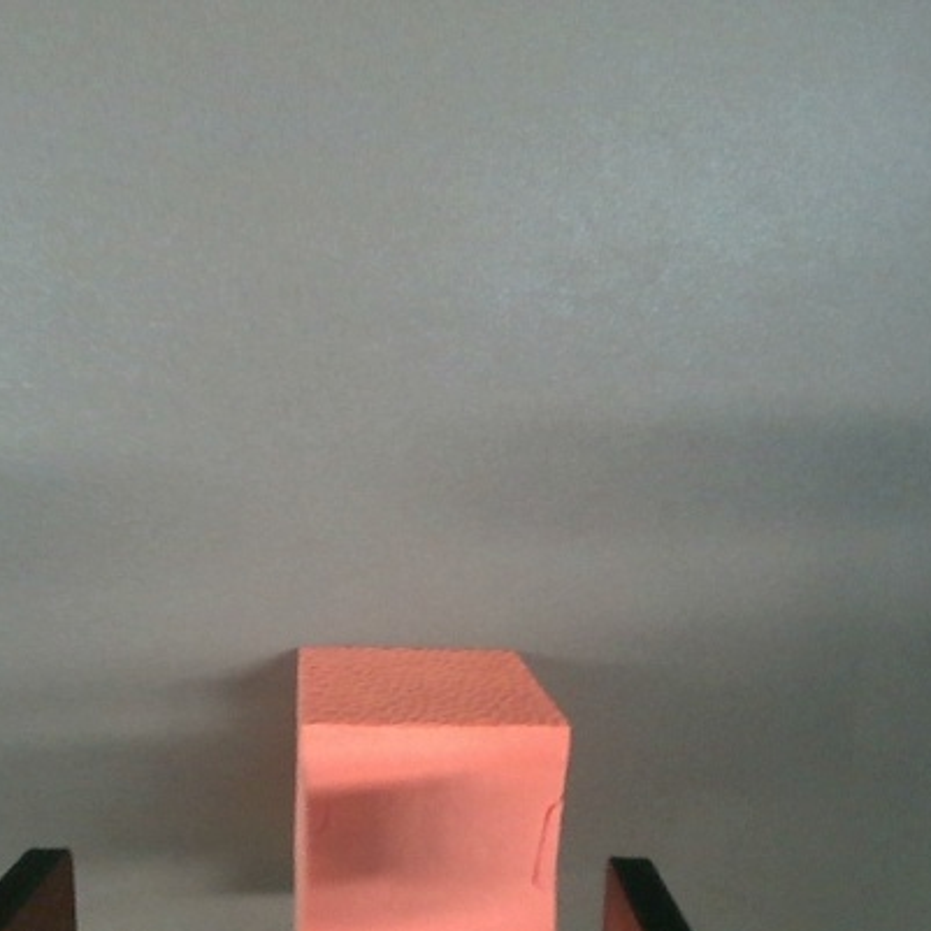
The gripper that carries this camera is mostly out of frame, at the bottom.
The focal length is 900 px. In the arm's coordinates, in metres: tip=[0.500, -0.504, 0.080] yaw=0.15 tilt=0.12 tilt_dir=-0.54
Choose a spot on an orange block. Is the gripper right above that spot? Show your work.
Orange block: pixel (426, 813)
Going straight down, the gripper lands at: (336, 844)
Gap right in the image ≈ 0.019 m
Gap up in the image ≈ 0.005 m
Image right, in the arm's axes = (cos(yaw), sin(yaw)) = (cos(0.15), sin(0.15)) = (0.989, 0.149)
Image up, in the arm's axes = (-sin(yaw), cos(yaw)) = (-0.149, 0.989)
Move = gap right · image right + gap up · image up = 0.019 · (0.989, 0.149) + 0.005 · (-0.149, 0.989) = (0.018, 0.008) m
Target = tip + move = (0.500, -0.504) + (0.018, 0.008) = (0.518, -0.496) m
Distance to move = √(0.018² + 0.008²) = 0.01970 m
Lined up (within 0.02 m)? 0.01970 < 0.02, so yes
